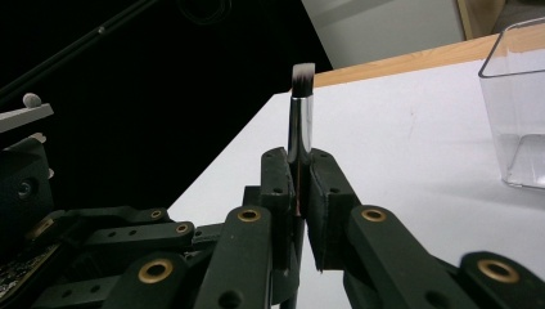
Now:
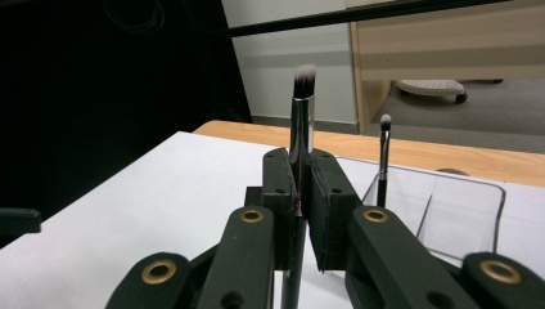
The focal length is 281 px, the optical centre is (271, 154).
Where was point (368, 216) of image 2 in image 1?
on the gripper
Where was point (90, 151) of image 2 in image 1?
[198, 141]
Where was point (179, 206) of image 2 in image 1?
hidden
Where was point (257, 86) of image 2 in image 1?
[336, 43]
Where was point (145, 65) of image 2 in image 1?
[225, 51]
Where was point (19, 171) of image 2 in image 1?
[152, 168]
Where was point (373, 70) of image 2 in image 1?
out of view
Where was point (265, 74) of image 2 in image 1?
[341, 26]
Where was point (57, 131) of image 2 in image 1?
[169, 129]
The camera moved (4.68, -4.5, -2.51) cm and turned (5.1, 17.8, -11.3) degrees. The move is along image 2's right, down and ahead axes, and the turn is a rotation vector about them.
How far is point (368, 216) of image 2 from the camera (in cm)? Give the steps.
Match in image 1: it moves with the camera, so can't triangulate
Depth by eye ≈ 7.1 cm
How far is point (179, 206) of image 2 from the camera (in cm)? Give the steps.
Match in image 1: hidden, so can't triangulate
Depth by eye ≈ 42.2 cm
